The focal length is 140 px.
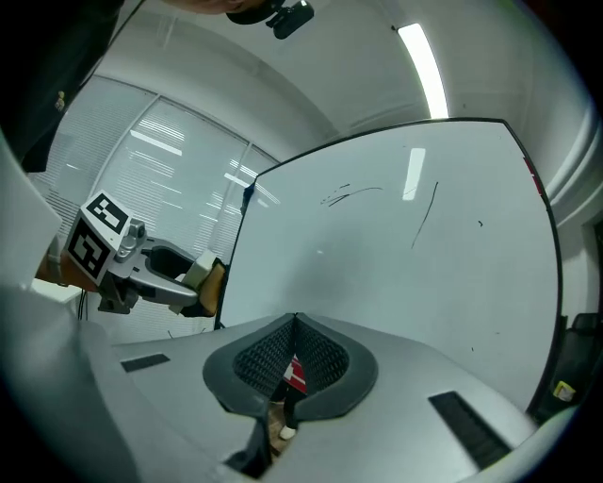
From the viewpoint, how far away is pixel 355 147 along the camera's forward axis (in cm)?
43.4

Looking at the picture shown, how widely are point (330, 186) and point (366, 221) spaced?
184mm

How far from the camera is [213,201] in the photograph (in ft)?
3.572

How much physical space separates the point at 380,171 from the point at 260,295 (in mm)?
581

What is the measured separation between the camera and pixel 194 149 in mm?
938

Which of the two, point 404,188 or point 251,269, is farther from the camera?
point 251,269

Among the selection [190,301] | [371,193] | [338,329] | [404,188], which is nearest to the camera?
[338,329]

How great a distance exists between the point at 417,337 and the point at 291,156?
194.3 cm

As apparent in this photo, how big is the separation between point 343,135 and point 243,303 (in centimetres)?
250.1

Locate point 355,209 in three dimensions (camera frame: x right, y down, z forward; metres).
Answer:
(0.156, -0.082, 0.377)

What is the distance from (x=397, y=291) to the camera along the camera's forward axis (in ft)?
0.856

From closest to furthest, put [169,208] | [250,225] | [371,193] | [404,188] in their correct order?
[404,188] → [371,193] → [250,225] → [169,208]

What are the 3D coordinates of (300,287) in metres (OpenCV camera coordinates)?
(0.001, 0.144, 0.416)

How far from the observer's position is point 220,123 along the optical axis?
1019 millimetres

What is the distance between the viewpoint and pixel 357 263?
0.333 m

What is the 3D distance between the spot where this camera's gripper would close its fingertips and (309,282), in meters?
0.305

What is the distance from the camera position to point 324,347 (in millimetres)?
68

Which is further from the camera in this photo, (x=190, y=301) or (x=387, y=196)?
(x=387, y=196)

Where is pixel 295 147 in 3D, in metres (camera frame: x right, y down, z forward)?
(-0.058, -1.202, 1.678)

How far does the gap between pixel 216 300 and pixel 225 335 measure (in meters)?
0.132

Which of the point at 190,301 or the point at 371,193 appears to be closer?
the point at 190,301

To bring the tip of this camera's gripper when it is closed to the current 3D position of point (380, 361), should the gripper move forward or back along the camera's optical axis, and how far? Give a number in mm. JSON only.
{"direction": "back", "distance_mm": 62}

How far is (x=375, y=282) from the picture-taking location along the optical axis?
29.5 cm

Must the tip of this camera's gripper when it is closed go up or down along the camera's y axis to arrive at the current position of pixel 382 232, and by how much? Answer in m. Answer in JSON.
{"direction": "up", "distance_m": 0.069}

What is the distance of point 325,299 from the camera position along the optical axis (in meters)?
0.357

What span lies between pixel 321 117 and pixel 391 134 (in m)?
1.940

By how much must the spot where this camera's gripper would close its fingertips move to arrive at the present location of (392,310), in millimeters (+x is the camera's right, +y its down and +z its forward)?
(205, 100, 147)
